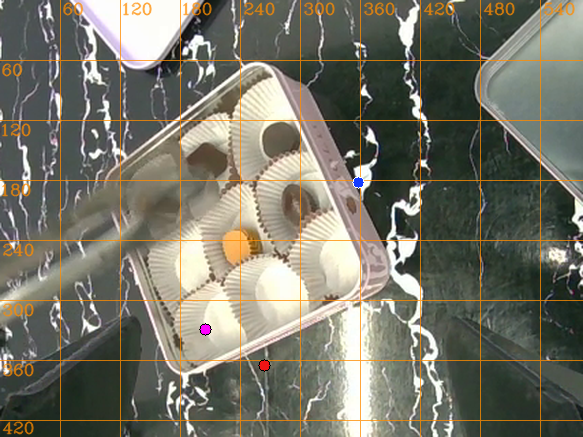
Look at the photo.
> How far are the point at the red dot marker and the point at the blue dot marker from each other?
roughly 6.6 in
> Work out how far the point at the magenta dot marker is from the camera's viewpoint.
roughly 17.4 in
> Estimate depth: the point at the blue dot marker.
roughly 16.0 in
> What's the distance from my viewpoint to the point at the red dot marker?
roughly 17.2 in
